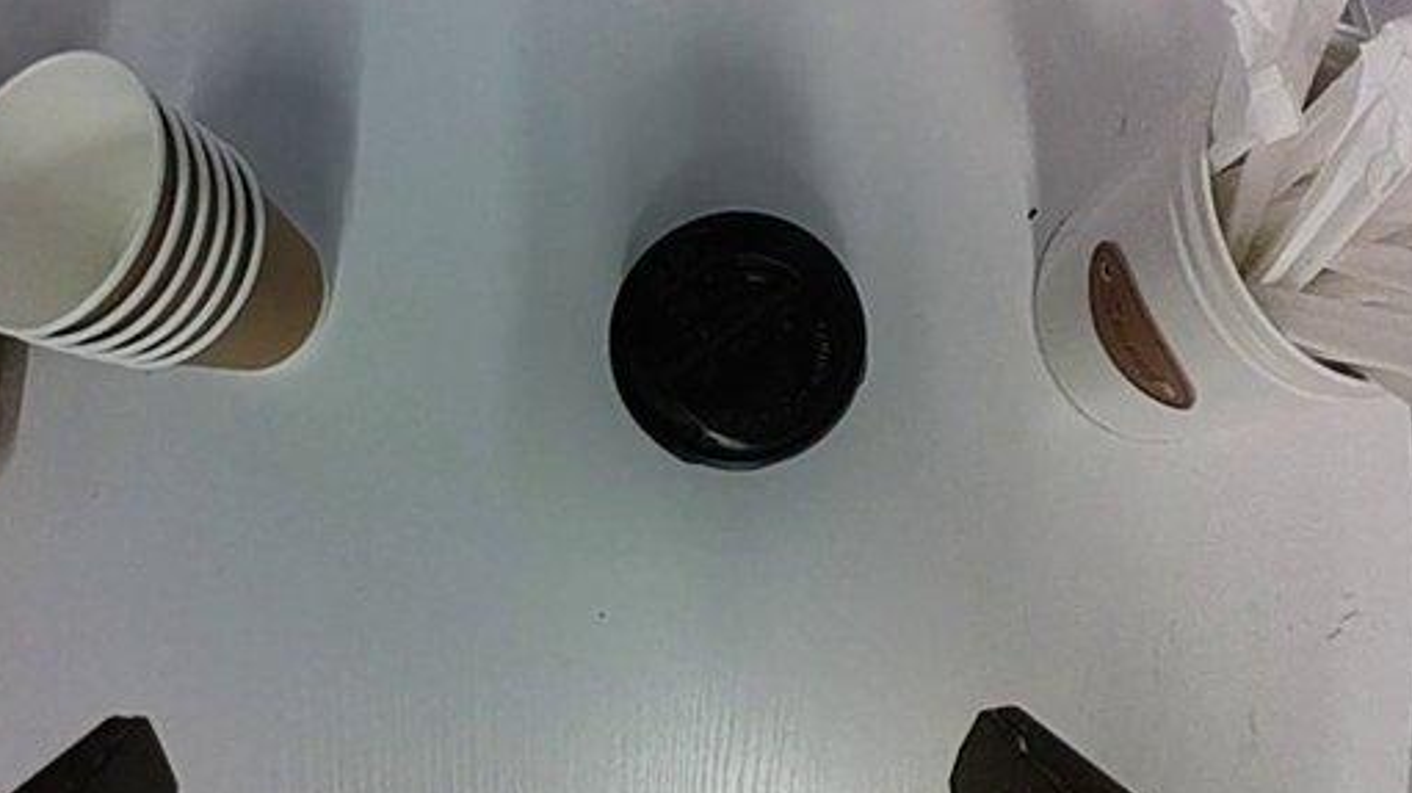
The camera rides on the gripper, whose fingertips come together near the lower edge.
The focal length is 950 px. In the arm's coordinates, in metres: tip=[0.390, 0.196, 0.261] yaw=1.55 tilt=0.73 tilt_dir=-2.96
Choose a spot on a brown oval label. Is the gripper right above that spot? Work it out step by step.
Brown oval label: at (1131, 338)
Going straight down, the gripper lands at: (692, 607)
Offset right in the picture ≈ 0.146 m
Offset up in the picture ≈ 0.076 m
Picture right, in the arm's axes = (cos(yaw), sin(yaw)) = (cos(1.55), sin(1.55)) = (0.021, 1.000)
Picture up, in the arm's axes = (-sin(yaw), cos(yaw)) = (-1.000, 0.021)
Move = offset right × picture right + offset up × picture up = 0.146 × (0.021, 1.000) + 0.076 × (-1.000, 0.021) = (-0.073, 0.148) m
Target = tip + move = (0.390, 0.196) + (-0.073, 0.148) = (0.317, 0.344) m
Length of the move = √((-0.073)² + 0.148²) = 0.165 m
Lined up (within 0.02 m)? 0.165 ≥ 0.02, so no
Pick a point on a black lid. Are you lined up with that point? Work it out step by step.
Black lid: at (739, 316)
Going straight down, the gripper lands at: (692, 607)
Offset right in the picture ≈ 0.023 m
Offset up in the picture ≈ 0.100 m
Picture right, in the arm's axes = (cos(yaw), sin(yaw)) = (cos(1.55), sin(1.55)) = (0.021, 1.000)
Picture up, in the arm's axes = (-sin(yaw), cos(yaw)) = (-1.000, 0.021)
Move = offset right × picture right + offset up × picture up = 0.023 × (0.021, 1.000) + 0.100 × (-1.000, 0.021) = (-0.100, 0.025) m
Target = tip + move = (0.390, 0.196) + (-0.100, 0.025) = (0.290, 0.221) m
Length of the move = √((-0.100)² + 0.025²) = 0.103 m
Lined up (within 0.02 m)? 0.103 ≥ 0.02, so no
